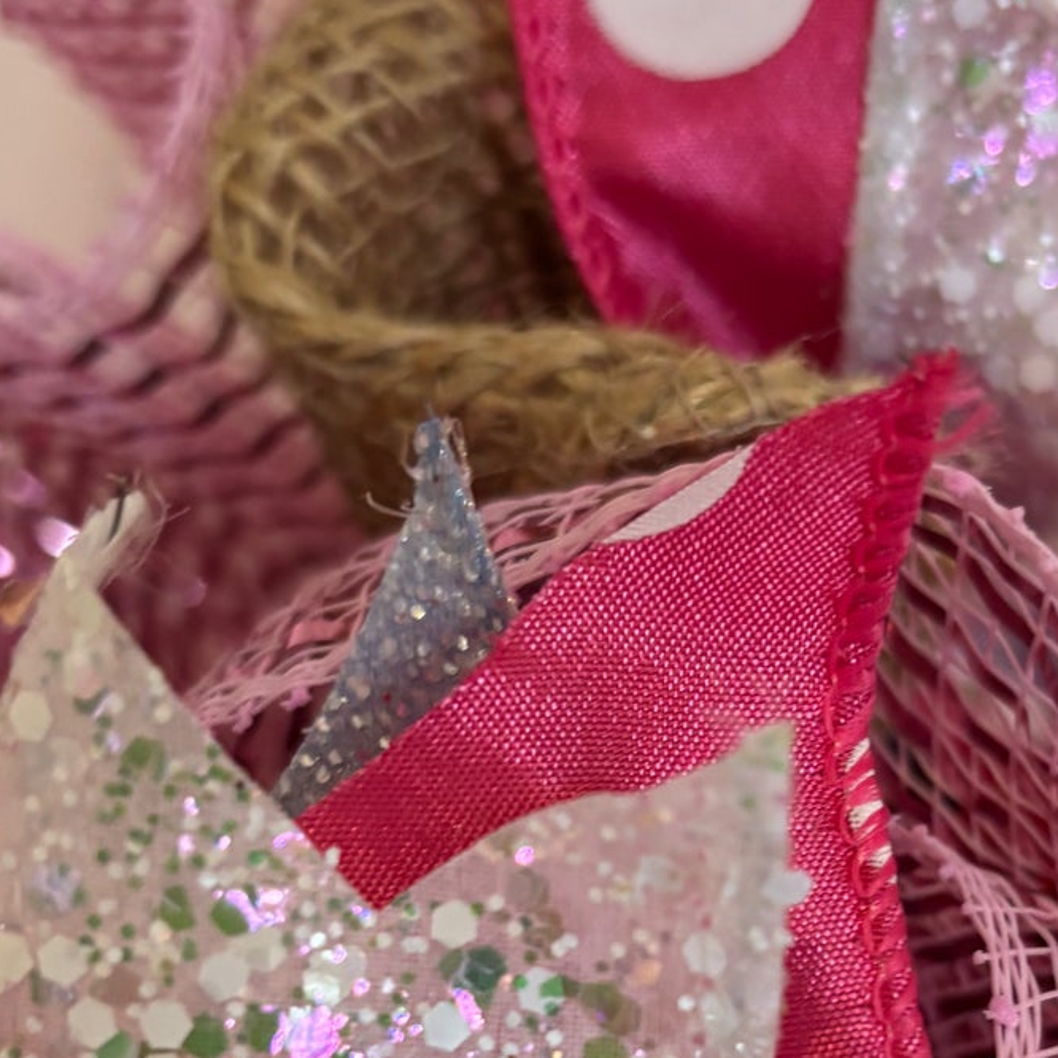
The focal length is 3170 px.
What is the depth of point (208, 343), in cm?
31.7
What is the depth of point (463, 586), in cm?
25.1
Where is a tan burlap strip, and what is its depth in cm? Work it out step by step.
Pixel: (445, 250)
Opposite edges: (291, 29), (604, 477)
Size in pixels = sqrt((604 - 291)^2 + (477 - 29)^2) = 547 px
Physical size: about 5.1 cm
Depth = focal length * physical size / size in pixels = 3170 * 5.1 / 547 = 29.6 cm
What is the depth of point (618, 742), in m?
0.237
